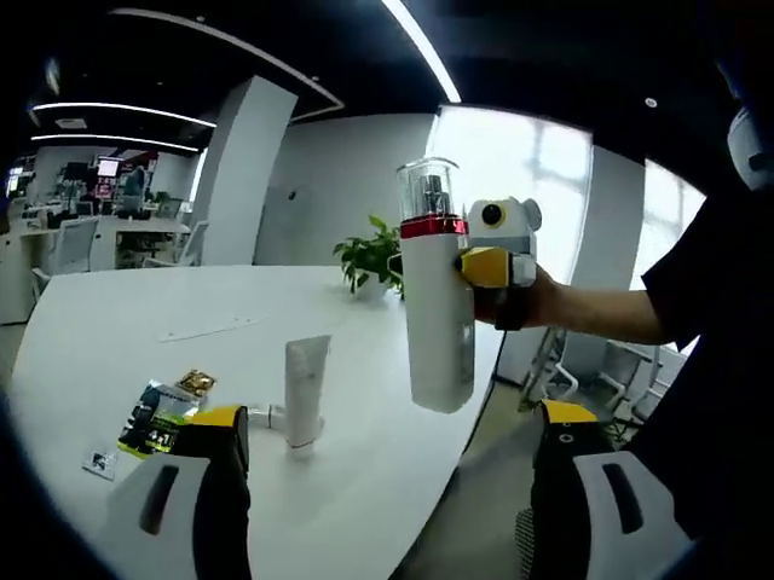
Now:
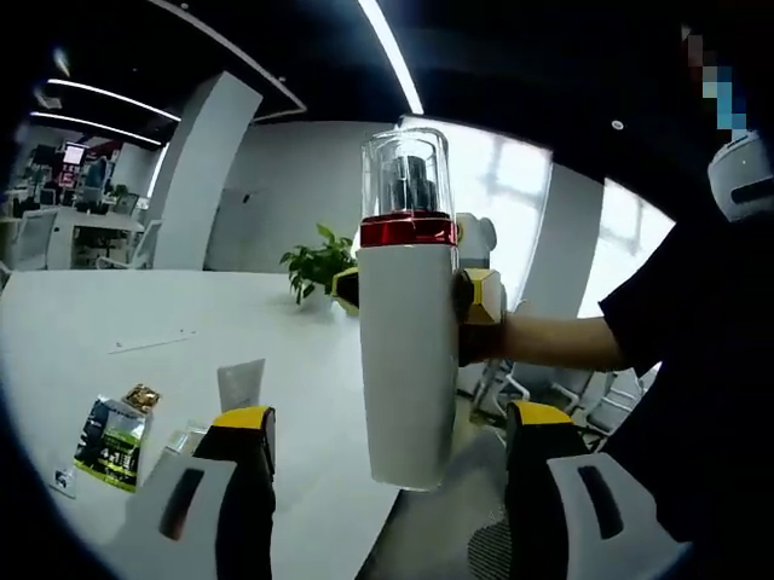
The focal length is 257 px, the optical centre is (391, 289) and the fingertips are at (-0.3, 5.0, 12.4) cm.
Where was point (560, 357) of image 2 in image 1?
[604, 327]
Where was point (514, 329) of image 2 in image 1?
[561, 298]
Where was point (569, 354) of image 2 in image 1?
[612, 325]
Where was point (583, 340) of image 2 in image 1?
[625, 312]
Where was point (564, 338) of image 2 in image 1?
[607, 309]
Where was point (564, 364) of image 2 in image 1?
[607, 334]
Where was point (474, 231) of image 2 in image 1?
[517, 213]
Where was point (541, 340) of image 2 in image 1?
[586, 309]
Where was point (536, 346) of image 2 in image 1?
[581, 315]
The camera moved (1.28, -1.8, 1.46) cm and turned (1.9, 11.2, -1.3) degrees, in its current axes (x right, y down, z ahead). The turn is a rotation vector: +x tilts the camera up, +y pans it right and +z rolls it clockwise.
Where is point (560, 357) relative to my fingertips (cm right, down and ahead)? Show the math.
Same point in image 1: (604, 327)
Lens distortion: too large to triangulate
Depth by eye ≈ 23.8 cm
Right of the camera ≈ 19.1 cm
Down from the camera ≈ 7.6 cm
From the fingertips = (right, down, depth) − fingertips = (19.1, 7.6, 23.8) − (-0.3, 5.0, 12.4) = (19.4, 2.6, 11.4) cm
Between the fingers? no
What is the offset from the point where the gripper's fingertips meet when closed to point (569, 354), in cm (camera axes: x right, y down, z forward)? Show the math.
Same point in image 1: (612, 325)
Lens distortion: too large to triangulate
Depth by eye ≈ 23.4 cm
Right of the camera ≈ 20.1 cm
Down from the camera ≈ 7.4 cm
From the fingertips = (right, down, depth) − fingertips = (20.1, 7.4, 23.4) − (-0.3, 5.0, 12.4) = (20.4, 2.4, 11.0) cm
Between the fingers? no
